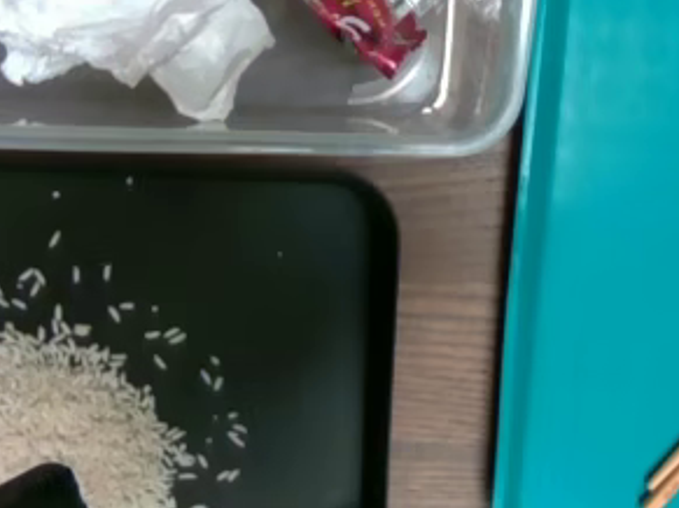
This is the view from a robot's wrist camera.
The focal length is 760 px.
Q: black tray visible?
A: yes
